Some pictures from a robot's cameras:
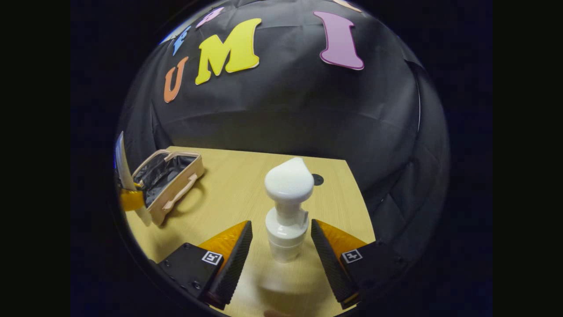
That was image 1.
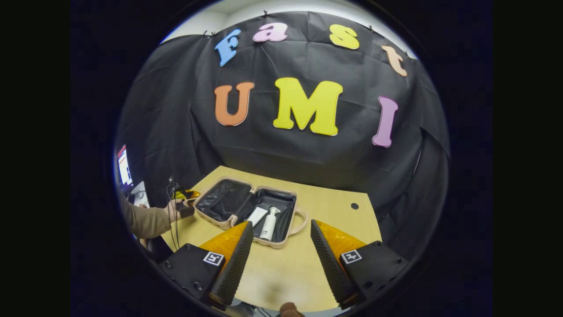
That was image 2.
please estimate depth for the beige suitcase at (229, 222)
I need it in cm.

55.0

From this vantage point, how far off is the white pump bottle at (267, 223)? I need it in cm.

56.9

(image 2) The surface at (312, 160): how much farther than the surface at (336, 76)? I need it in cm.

28.7

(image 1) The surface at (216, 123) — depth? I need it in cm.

61.1

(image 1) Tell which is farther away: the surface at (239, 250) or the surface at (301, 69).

surface at (301, 69)

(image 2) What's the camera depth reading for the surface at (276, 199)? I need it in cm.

76.0

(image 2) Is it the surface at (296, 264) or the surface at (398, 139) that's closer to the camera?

surface at (296, 264)

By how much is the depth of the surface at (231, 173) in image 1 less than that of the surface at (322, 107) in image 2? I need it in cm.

17.5

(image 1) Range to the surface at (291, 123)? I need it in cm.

56.2

